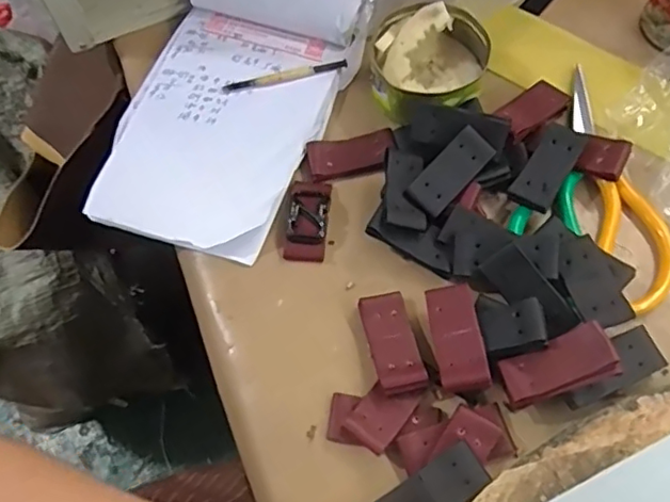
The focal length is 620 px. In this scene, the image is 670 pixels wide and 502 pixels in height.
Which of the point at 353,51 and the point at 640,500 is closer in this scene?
the point at 640,500

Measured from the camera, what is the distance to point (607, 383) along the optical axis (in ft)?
1.123

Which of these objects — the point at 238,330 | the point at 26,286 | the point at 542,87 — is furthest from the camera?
the point at 26,286

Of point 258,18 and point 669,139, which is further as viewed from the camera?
point 258,18

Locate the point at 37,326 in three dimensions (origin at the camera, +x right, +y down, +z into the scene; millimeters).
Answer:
(-353, 90, 742)

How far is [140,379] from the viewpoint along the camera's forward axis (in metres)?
0.912

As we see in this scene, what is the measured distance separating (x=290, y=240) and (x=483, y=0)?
250 millimetres

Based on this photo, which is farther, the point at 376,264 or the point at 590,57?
the point at 590,57

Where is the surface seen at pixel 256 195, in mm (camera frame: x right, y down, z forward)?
(-52, -37, 416)

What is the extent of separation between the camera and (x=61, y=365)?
2.589ft

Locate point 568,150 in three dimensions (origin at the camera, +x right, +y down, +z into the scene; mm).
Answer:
(152, -65, 407)

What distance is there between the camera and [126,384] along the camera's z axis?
2.928 ft

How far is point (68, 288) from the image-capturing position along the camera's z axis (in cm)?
76.1

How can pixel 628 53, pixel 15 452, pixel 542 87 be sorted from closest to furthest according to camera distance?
1. pixel 15 452
2. pixel 542 87
3. pixel 628 53

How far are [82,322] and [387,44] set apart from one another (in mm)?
543

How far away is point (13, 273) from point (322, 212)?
49.6 cm

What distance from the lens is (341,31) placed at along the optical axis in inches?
18.31

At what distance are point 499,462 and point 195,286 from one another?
0.212 meters

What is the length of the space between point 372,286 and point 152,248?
1.554 ft

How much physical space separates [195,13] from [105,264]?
1.319ft

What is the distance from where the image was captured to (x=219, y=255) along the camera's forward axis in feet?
1.327

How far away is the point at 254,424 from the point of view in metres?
0.362

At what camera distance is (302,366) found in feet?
1.236
